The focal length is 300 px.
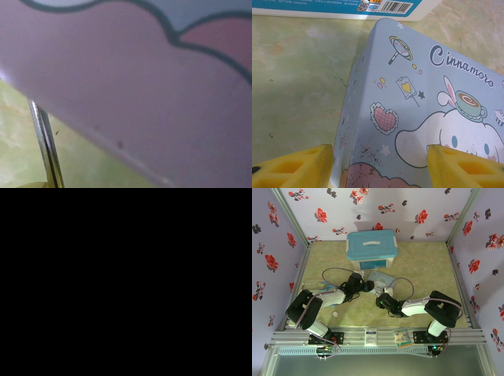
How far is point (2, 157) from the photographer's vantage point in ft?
0.406

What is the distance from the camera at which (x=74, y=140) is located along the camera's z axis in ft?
0.378

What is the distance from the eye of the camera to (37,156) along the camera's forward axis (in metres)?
0.119

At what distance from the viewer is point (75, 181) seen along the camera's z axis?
0.366 ft

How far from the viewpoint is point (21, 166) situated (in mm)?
120

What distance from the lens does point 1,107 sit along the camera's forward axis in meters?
0.130
